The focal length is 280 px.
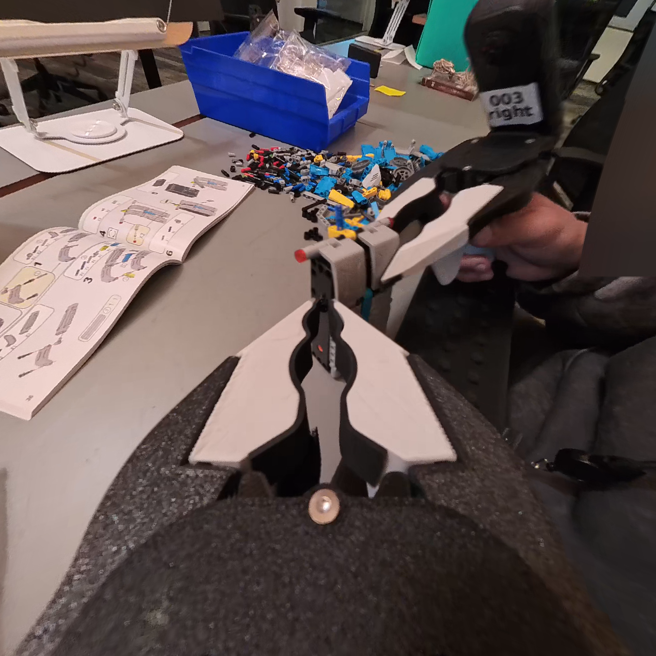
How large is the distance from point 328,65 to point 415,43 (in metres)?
2.527

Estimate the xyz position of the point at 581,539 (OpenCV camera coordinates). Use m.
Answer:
(0.152, 0.127, 0.165)

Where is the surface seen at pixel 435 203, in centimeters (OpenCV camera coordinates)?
(8.6, -10.0, 22.1)

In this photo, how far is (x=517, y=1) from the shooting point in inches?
5.86

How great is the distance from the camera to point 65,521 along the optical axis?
6.47 inches

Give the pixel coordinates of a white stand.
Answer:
(89, 131)

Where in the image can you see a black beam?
(323,340)

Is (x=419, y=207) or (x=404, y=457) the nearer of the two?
(x=404, y=457)

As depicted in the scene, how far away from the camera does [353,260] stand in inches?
6.60

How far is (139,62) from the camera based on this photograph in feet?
8.518

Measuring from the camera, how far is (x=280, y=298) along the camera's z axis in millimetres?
289

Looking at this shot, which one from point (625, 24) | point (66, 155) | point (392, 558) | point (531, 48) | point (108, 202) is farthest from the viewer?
point (625, 24)

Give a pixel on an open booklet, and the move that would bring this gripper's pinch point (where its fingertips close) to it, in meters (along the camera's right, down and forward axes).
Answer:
[106,255], offset (-0.215, -0.056, 0.115)

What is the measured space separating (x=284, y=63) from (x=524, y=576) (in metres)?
0.675

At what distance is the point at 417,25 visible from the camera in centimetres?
210.4

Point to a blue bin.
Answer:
(270,96)

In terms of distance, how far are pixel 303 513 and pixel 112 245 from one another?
33.7 cm

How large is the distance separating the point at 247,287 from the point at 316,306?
0.186 metres

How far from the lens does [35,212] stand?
0.321 metres

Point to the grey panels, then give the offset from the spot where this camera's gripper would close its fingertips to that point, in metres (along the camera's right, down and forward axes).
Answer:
(346, 262), offset (0.011, -0.025, 0.013)

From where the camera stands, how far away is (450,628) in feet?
0.126
